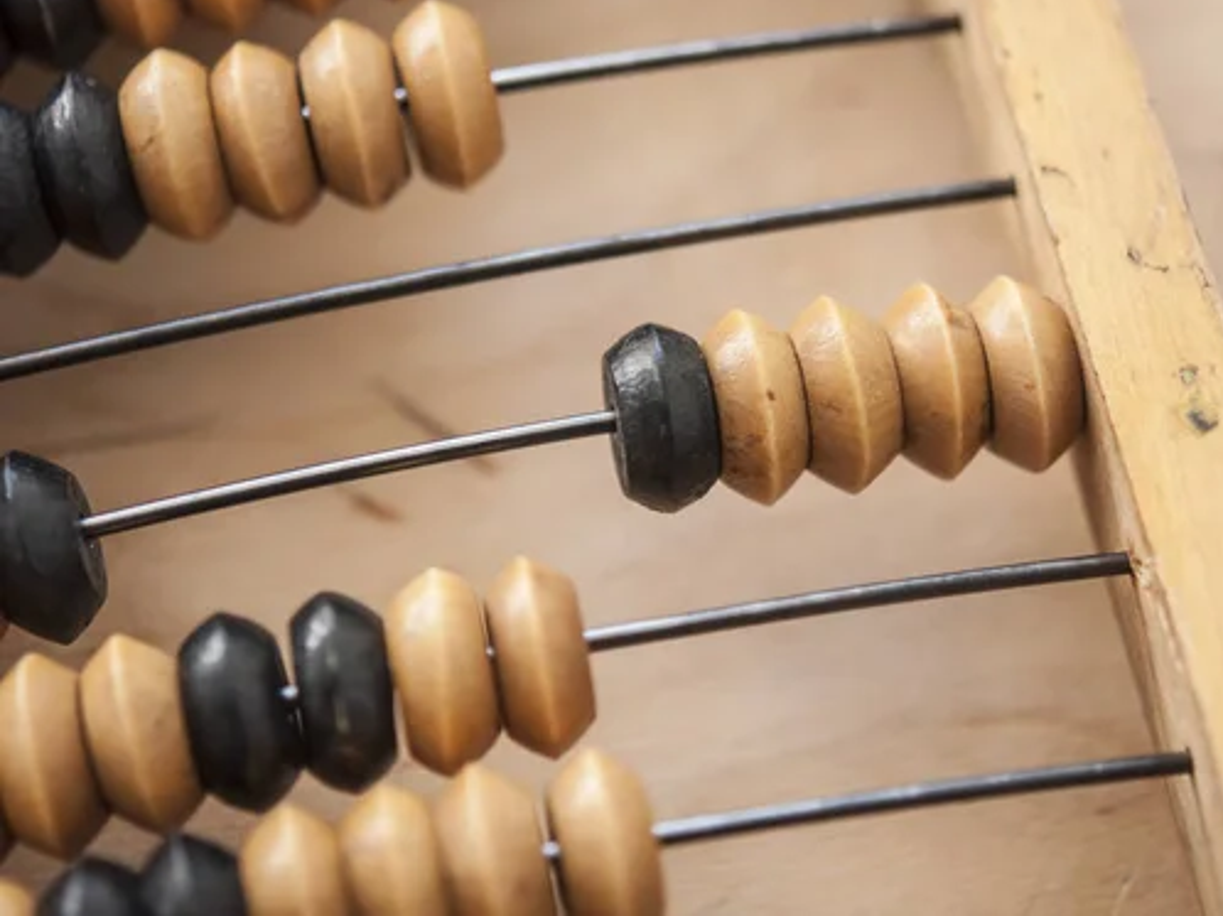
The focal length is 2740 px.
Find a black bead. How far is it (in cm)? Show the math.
Position in the image: (239, 713)
Edge pixels: (217, 615), (259, 811)
Apparent span = sqrt((259 - 217)**2 + (811 - 615)**2) = 200 px
Physical span ~ 2.3 cm
Depth = focal length * physical span / apparent span = 2740 * 2.3 / 200 = 31.5 cm
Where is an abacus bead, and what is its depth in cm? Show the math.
Position in the image: (138, 735)
Edge pixels: (114, 637), (163, 831)
Apparent span = sqrt((163 - 114)**2 + (831 - 637)**2) = 200 px
Physical span ~ 2.3 cm
Depth = focal length * physical span / apparent span = 2740 * 2.3 / 200 = 31.5 cm
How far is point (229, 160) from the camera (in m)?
0.352
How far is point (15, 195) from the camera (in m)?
0.343
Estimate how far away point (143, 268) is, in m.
0.386
